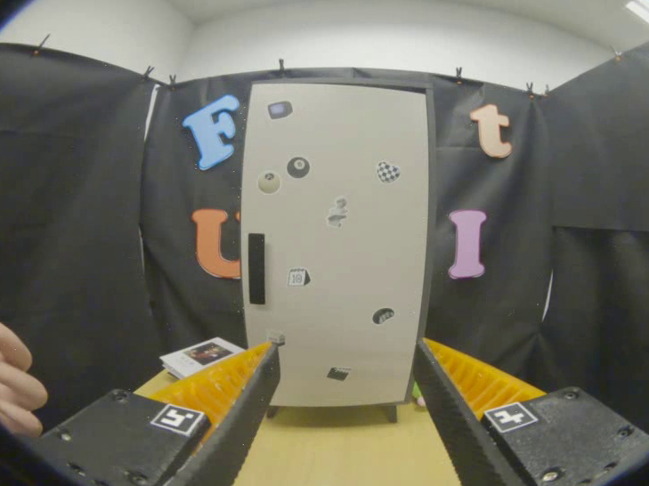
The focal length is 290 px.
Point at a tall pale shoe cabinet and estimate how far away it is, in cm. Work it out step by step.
Position in the image: (339, 240)
Edge pixels: (239, 241), (427, 241)
Size in the image = 427 - 239 = 188 px
Physical size ~ 37.2 cm
Distance from the camera = focal length * physical size / size in the image = 290 * 37.2 / 188 = 57.4 cm
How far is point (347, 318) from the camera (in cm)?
57.8
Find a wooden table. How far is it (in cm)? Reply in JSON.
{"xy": [339, 454], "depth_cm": 50.8}
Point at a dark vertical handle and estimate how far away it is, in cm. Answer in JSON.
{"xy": [255, 269], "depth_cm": 56.0}
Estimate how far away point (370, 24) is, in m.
1.132
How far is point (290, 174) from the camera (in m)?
0.550
